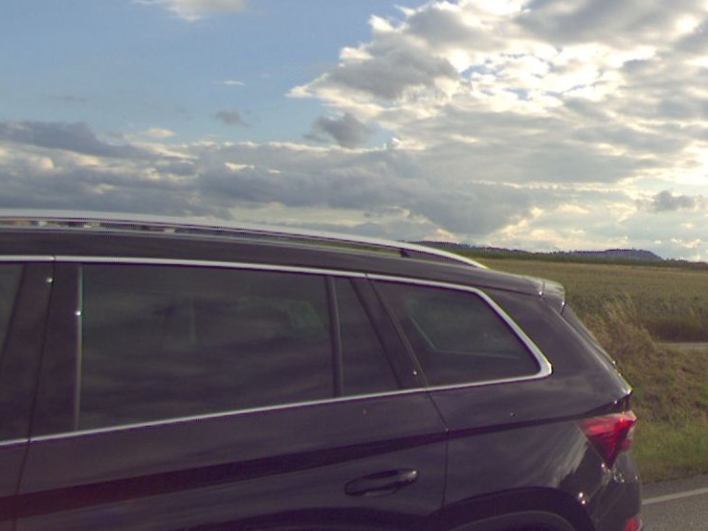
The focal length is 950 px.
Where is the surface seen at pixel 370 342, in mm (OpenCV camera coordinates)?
(52, 216, 2782)

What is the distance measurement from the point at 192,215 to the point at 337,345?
52 centimetres

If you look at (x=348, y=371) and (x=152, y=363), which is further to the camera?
(x=348, y=371)

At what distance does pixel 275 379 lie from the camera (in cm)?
273

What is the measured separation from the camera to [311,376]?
9.19 feet

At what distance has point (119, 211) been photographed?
264cm

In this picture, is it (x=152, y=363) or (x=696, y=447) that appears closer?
(x=152, y=363)

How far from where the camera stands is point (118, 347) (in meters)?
2.48

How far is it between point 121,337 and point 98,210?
311 millimetres

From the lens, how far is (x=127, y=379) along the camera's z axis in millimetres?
2380

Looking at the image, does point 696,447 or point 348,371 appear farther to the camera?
point 696,447

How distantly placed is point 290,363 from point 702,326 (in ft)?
60.5

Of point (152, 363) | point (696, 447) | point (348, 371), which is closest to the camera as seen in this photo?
point (152, 363)

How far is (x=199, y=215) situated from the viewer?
2.73 metres

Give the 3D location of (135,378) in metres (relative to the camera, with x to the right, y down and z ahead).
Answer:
(-0.48, 0.25, 2.30)

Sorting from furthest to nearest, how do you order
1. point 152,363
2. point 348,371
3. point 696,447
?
point 696,447, point 348,371, point 152,363

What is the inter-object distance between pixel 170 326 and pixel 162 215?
33 centimetres

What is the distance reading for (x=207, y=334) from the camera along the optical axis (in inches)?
97.2

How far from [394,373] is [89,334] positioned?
2.60 ft

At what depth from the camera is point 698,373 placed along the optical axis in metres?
13.6

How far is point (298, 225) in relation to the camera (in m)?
2.95

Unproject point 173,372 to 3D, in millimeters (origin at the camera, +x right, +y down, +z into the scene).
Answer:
(-432, 256, 2479)

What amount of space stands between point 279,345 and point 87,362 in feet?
2.74
